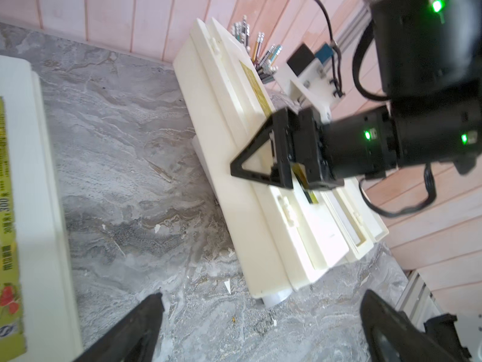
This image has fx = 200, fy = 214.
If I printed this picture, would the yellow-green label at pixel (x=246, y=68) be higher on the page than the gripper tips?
Yes.
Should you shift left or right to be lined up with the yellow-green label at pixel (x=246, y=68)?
My answer: left.
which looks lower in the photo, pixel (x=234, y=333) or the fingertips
Pixel (x=234, y=333) is lower in the photo.
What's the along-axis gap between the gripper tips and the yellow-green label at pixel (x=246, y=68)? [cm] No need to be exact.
Approximately 26 cm.
